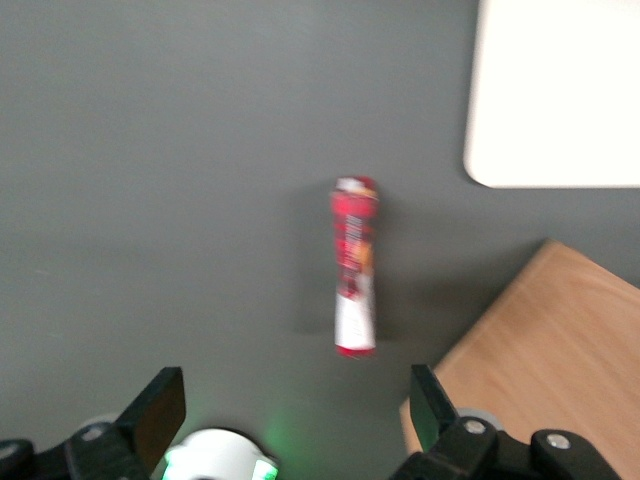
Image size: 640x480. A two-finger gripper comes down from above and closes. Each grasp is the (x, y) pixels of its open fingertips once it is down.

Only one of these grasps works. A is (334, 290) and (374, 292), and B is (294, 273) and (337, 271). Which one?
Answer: A

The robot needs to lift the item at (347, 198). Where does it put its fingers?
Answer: [[332, 273], [376, 273]]

